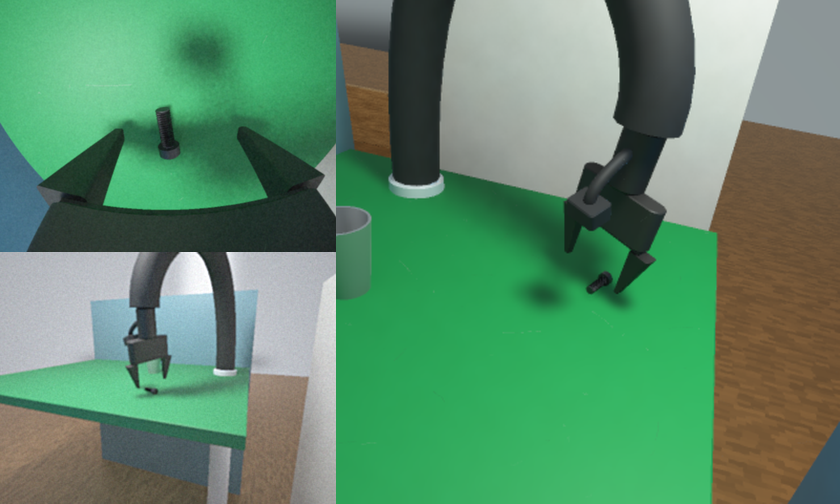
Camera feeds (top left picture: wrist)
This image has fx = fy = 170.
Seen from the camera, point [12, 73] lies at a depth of 0.10 meters.
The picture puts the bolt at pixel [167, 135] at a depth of 0.13 meters.
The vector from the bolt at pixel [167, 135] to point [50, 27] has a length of 0.14 meters.
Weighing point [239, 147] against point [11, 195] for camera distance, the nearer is point [239, 147].
